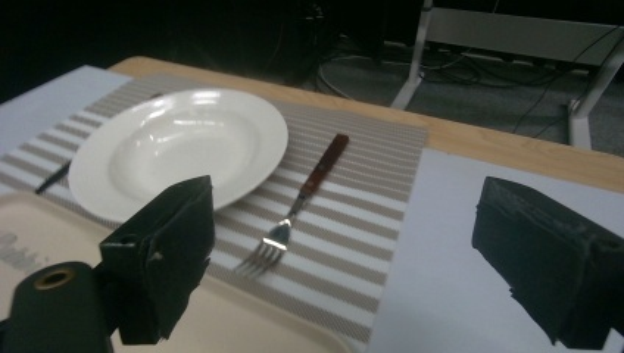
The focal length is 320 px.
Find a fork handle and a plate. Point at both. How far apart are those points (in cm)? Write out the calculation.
Fork handle: at (334, 150), depth ≈ 35.1 cm
Plate: at (197, 133), depth ≈ 38.0 cm
Difference in the image plane ≈ 16.2 cm
Depth difference = 38.0 − 35.1 = 2.9 cm
Distance = √(difference in the image plane² + depth difference²) = √(16.2² + 2.9²) = 16.5 cm
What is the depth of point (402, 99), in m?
1.57
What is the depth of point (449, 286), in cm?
24.4
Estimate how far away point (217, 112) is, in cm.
38.5
